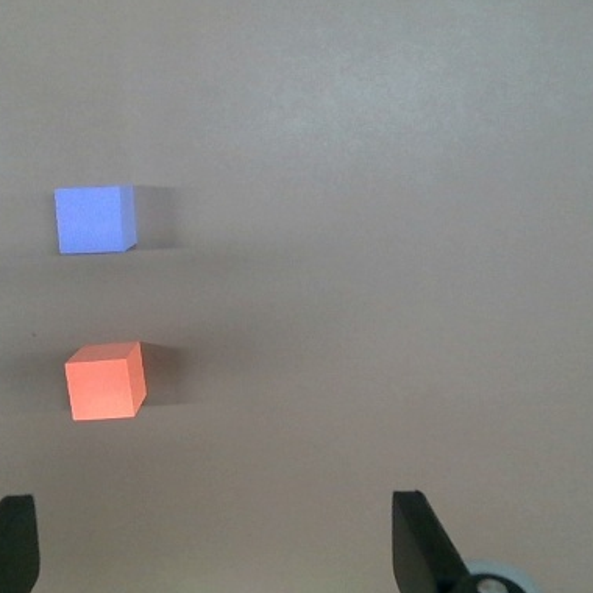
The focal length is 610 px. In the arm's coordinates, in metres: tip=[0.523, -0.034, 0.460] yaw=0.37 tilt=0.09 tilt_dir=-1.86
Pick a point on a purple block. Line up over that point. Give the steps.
Purple block: at (94, 217)
Going straight down, the gripper lands at: (264, 257)
Error right in the image ≈ -0.155 m
Error up in the image ≈ 0.047 m
Image right, in the arm's axes = (cos(yaw), sin(yaw)) = (cos(0.37), sin(0.37)) = (0.932, 0.362)
Image up, in the arm's axes = (-sin(yaw), cos(yaw)) = (-0.362, 0.932)
Move = error right × image right + error up × image up = -0.155 × (0.932, 0.362) + 0.047 × (-0.362, 0.932) = (-0.161, -0.012) m
Target = tip + move = (0.523, -0.034) + (-0.161, -0.012) = (0.362, -0.046) m
Distance to move = √((-0.161)² + (-0.012)²) = 0.161 m
Lined up already (within 0.02 m)? 0.161 ≥ 0.02, so no
